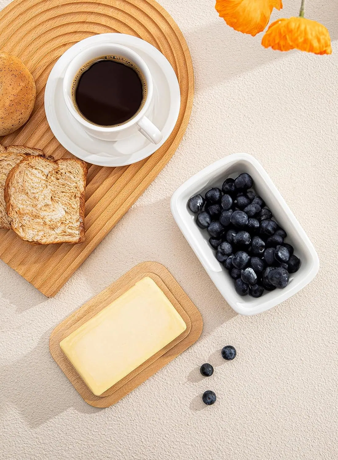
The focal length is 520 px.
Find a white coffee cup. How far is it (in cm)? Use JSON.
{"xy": [130, 123], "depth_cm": 51.2}
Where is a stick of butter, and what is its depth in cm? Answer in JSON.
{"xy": [122, 335], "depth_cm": 58.1}
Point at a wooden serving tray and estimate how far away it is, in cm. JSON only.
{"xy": [150, 362], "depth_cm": 58.9}
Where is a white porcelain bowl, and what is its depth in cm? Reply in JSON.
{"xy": [278, 215], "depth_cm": 55.0}
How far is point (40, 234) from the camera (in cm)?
56.4
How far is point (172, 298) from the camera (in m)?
0.591
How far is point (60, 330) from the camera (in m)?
0.597
